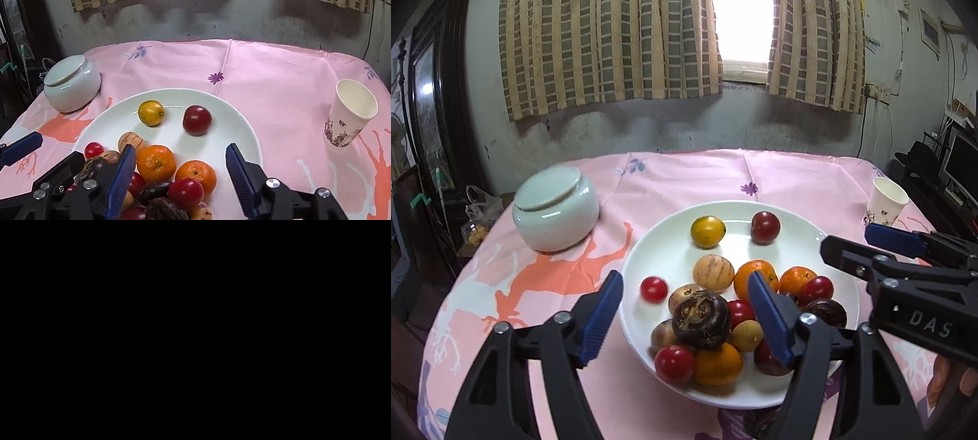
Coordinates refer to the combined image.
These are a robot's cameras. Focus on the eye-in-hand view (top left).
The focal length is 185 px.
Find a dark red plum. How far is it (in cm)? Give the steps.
Pixel: (197, 120)
Edges: (194, 136), (200, 105)
Span in pixels = √((200 − 194)² + (136 − 105)²) = 32 px
Real span ≈ 4.2 cm
Depth = focal length × real span ÷ span in pixels = 185 × 4.2 ÷ 32 = 24.3 cm
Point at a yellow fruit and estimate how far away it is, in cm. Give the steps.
Pixel: (150, 113)
Edges: (142, 103), (160, 122)
Span in pixels = √((160 − 142)² + (122 − 103)²) = 26 px
Real span ≈ 4.0 cm
Depth = focal length × real span ÷ span in pixels = 185 × 4.0 ÷ 26 = 28.5 cm
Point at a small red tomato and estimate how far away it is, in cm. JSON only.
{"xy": [93, 150], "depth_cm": 22.9}
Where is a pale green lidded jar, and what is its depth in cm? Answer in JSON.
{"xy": [72, 85], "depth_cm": 31.5}
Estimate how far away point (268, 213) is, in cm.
6.1
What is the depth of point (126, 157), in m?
0.10
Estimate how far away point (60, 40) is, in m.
1.16
